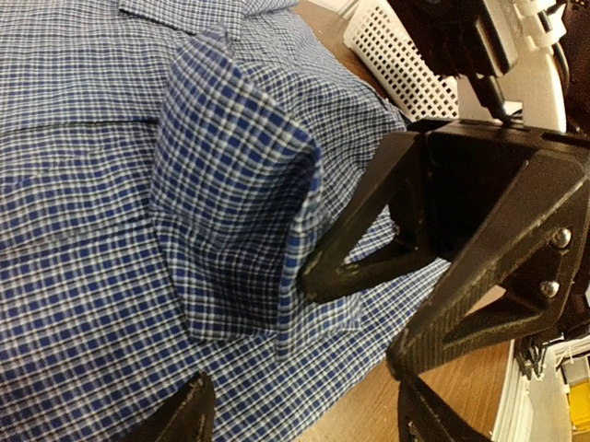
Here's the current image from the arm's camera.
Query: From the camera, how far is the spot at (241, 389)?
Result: ~12.2 cm
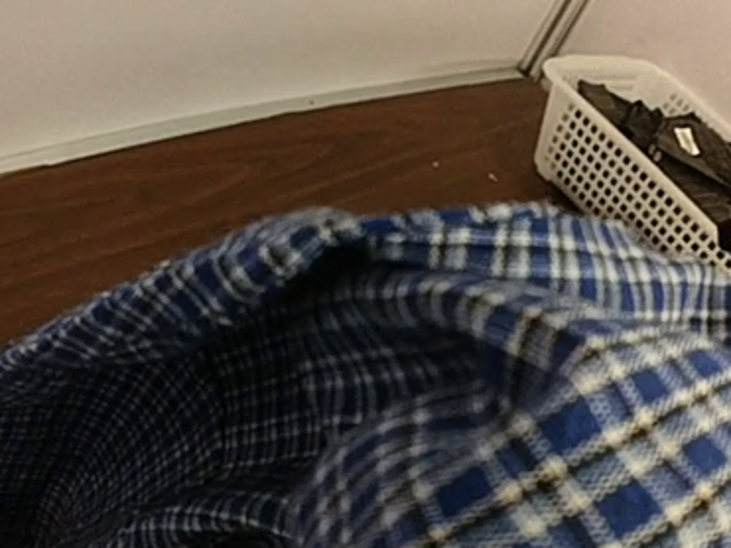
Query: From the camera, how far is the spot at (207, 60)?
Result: ~50.2 cm
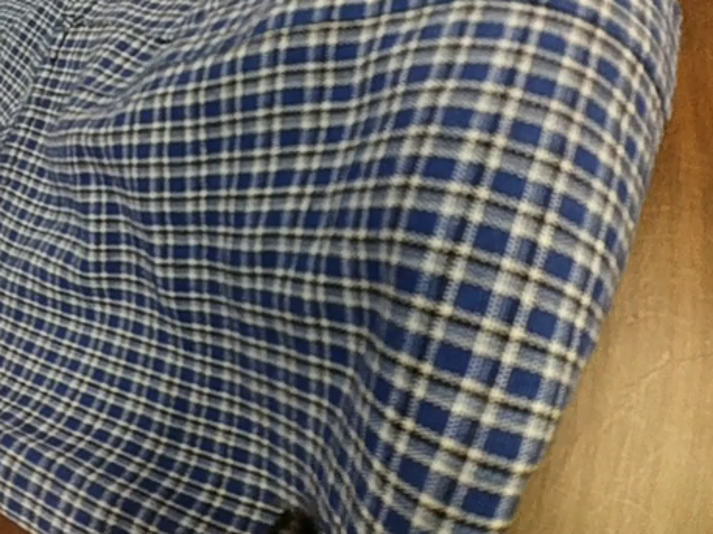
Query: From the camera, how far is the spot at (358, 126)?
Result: ~8.2 cm
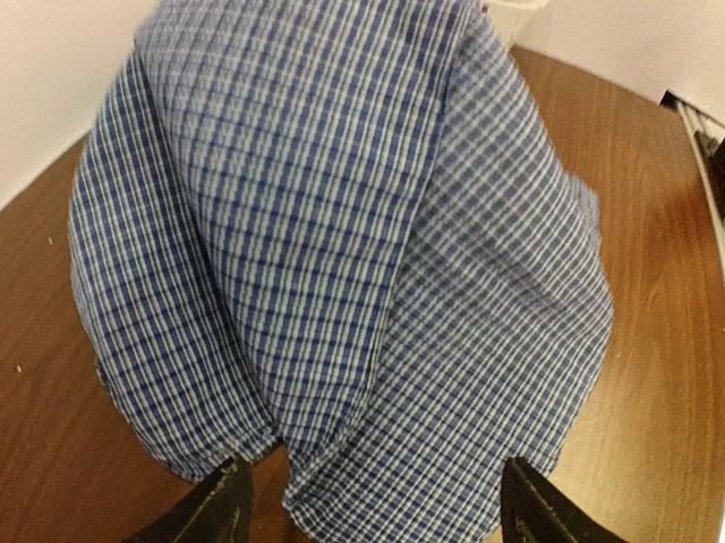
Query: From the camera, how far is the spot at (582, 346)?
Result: ~19.7 cm
